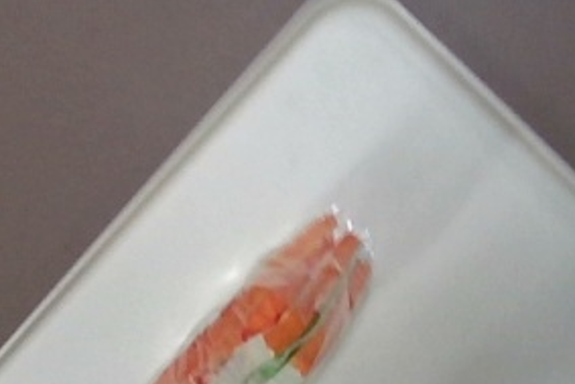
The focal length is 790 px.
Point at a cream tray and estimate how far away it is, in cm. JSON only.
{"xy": [500, 311], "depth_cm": 41.3}
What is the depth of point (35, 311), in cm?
46.0
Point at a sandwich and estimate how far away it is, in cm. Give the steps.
Location: (263, 332)
Opposite edges: (229, 300), (310, 375)
Size in the image = sqrt((310 - 229)^2 + (375 - 300)^2) = 110 px
Physical size: about 5.1 cm
Depth = focal length * physical size / size in the image = 790 * 5.1 / 110 = 36.6 cm
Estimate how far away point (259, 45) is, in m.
0.416
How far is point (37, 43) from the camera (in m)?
0.439
